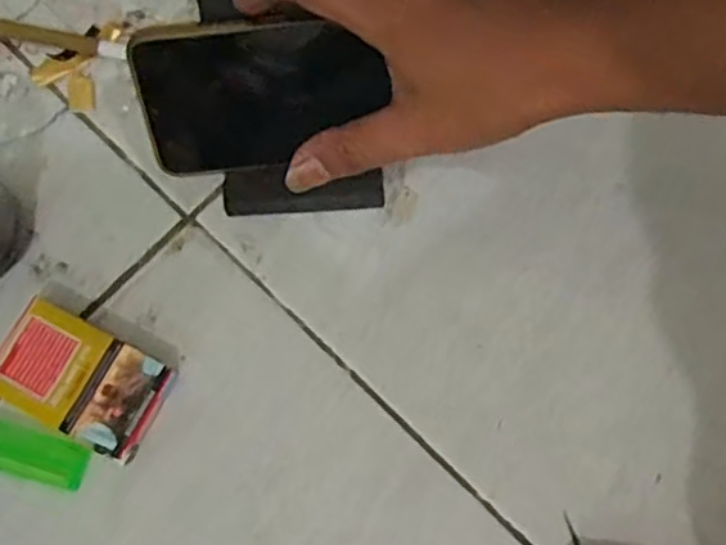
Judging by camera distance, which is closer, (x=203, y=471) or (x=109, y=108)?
(x=203, y=471)

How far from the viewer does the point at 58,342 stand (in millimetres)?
384

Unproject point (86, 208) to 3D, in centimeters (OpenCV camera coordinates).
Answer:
(-15.1, -3.5, 42.1)

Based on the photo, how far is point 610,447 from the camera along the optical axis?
1.252 feet

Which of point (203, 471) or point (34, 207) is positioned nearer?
point (203, 471)

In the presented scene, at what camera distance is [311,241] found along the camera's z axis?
0.41m

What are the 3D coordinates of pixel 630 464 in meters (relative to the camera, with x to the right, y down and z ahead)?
(0.134, 0.096, 0.379)

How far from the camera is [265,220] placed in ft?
1.36

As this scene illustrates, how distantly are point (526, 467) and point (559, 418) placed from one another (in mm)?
30

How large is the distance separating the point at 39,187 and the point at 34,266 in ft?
0.15

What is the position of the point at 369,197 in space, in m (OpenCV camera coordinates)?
(0.004, -0.041, 0.415)

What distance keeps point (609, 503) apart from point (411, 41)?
0.24 m

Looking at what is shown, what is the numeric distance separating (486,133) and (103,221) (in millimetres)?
222

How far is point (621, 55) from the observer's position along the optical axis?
0.29 m

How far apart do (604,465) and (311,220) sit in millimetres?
197

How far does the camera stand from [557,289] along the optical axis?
398 millimetres

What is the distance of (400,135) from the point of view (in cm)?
32.2

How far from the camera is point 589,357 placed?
15.35 inches

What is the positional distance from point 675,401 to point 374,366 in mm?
152

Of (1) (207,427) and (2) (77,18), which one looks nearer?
(1) (207,427)

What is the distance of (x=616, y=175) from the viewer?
0.42m
